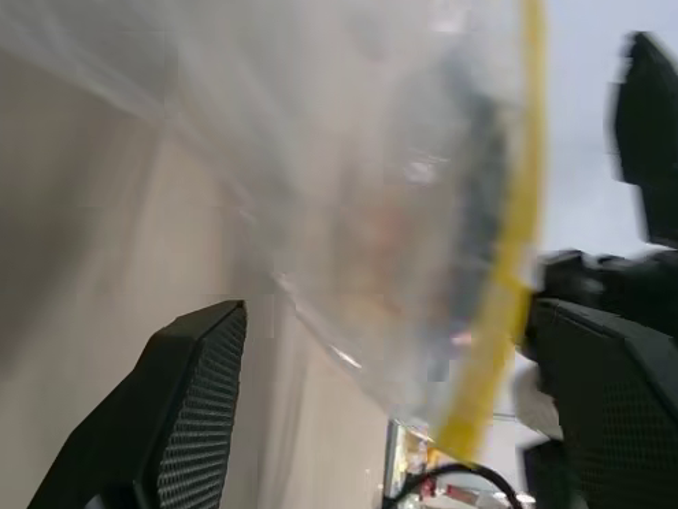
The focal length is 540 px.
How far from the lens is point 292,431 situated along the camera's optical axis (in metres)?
0.237

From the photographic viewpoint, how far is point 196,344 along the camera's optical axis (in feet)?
0.255

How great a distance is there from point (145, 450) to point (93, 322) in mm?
54

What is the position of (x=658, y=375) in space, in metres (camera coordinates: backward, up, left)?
(-0.068, -0.016, -0.041)

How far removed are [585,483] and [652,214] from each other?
0.125 m

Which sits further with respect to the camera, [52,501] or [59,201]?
[59,201]

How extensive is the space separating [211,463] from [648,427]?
5.9 cm

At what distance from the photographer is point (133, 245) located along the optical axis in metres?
0.116

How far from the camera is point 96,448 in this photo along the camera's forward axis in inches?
2.39

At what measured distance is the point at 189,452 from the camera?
6.8 centimetres

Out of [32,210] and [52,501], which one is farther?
[32,210]

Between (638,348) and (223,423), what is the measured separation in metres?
0.062

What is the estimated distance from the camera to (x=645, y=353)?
7.3cm

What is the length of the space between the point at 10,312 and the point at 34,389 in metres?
0.015

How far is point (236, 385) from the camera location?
97 mm

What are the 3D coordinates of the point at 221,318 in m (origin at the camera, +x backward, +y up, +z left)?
(-0.090, -0.011, 0.020)

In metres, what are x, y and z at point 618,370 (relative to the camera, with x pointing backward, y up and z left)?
(-0.075, -0.016, -0.039)

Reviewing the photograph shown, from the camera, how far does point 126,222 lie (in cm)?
11.4

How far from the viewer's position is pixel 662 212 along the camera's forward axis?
0.579ft

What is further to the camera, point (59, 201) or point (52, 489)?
point (59, 201)
